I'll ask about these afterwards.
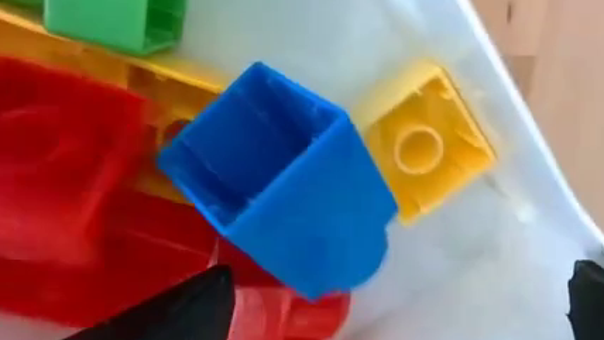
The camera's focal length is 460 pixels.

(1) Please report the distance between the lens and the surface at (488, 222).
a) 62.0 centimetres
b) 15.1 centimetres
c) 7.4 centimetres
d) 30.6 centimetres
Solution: b
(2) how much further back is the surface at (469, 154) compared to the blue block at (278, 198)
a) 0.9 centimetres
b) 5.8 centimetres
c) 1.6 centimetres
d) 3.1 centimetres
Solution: d
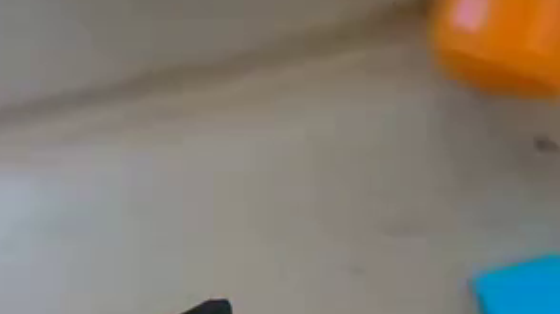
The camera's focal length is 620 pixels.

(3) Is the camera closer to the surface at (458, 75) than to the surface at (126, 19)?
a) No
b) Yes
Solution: b
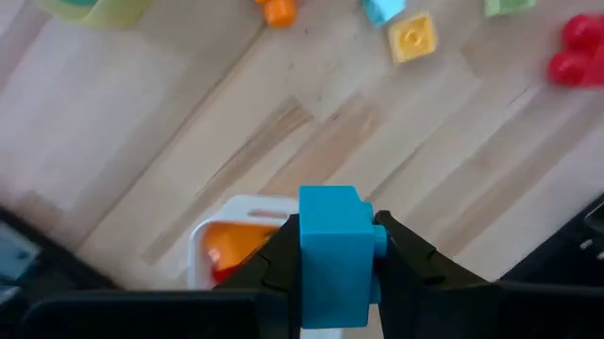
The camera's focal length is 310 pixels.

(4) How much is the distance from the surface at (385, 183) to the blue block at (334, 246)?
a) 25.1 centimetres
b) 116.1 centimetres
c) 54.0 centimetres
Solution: a
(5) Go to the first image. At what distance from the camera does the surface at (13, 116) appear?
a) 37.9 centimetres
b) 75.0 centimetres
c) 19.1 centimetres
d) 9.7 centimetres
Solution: d
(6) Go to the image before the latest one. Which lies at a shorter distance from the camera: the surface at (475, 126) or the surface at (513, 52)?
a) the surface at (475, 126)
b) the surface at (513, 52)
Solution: b
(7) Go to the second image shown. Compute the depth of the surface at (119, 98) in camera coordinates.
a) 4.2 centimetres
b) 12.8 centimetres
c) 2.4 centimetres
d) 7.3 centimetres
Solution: b
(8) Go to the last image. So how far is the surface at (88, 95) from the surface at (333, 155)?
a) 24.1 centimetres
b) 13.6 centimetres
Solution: a
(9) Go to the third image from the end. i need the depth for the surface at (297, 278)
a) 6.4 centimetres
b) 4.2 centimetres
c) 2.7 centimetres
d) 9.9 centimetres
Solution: d
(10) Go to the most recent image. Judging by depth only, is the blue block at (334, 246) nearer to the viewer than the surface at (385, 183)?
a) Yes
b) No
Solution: a
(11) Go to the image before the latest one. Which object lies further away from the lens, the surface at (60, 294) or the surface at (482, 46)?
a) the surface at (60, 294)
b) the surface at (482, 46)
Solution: a
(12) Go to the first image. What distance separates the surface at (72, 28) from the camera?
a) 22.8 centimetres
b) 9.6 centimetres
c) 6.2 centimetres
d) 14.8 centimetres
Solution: b
